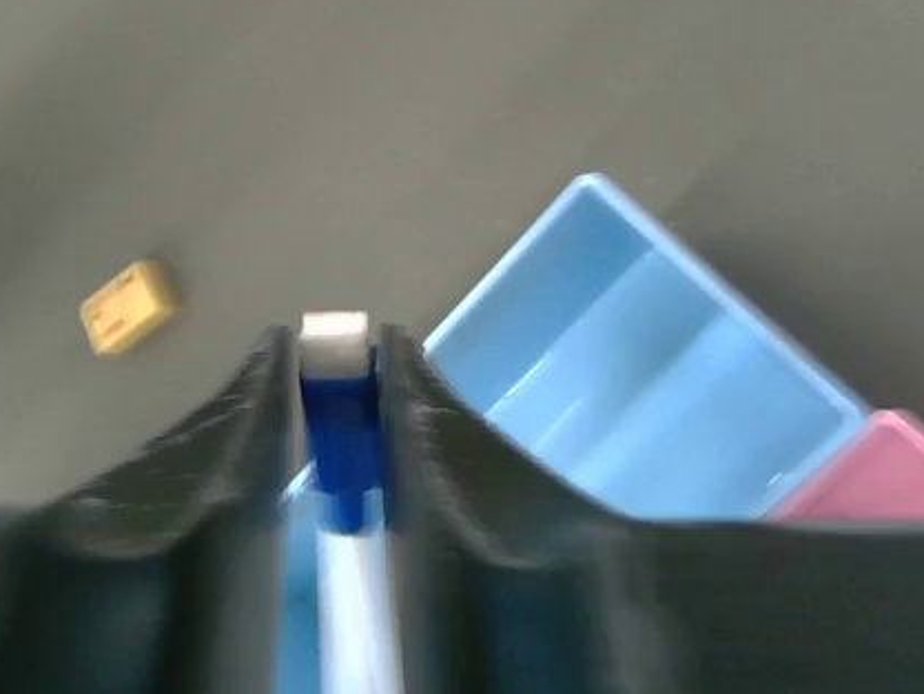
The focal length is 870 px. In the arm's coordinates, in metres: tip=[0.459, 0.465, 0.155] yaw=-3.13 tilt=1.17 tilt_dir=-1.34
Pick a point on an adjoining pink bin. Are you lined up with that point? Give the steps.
Adjoining pink bin: pixel (898, 473)
Spot straight below the gripper: (531, 388)
Error right in the image ~ 0.086 m
Error up in the image ~ -0.022 m
Image right, in the arm's axes = (cos(yaw), sin(yaw)) = (cos(-3.13), sin(-3.13)) = (-1.000, -0.012)
Image up, in the arm's axes = (-sin(yaw), cos(yaw)) = (0.012, -1.000)
Move = error right * image right + error up * image up = 0.086 * (-1.000, -0.012) + (-0.022) * (0.012, -1.000) = (-0.086, 0.021) m
New position = tip + move = (0.459, 0.465) + (-0.086, 0.021) = (0.373, 0.486) m
Distance to move = sqrt((-0.086)**2 + 0.021**2) = 0.089 m
Lined up (within 0.02 m)? 0.089 >= 0.02, so no
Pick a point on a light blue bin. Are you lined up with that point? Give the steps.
Light blue bin: pixel (603, 347)
Spot straight below the gripper: (531, 388)
Error right in the image ~ 0.022 m
Error up in the image ~ 0.011 m
Image right, in the arm's axes = (cos(yaw), sin(yaw)) = (cos(-3.13), sin(-3.13)) = (-1.000, -0.012)
Image up, in the arm's axes = (-sin(yaw), cos(yaw)) = (0.012, -1.000)
Move = error right * image right + error up * image up = 0.022 * (-1.000, -0.012) + 0.011 * (0.012, -1.000) = (-0.022, -0.011) m
New position = tip + move = (0.459, 0.465) + (-0.022, -0.011) = (0.437, 0.454) m
Distance to move = sqrt((-0.022)**2 + (-0.011)**2) = 0.025 m
Lined up (within 0.02 m)? 0.025 >= 0.02, so no
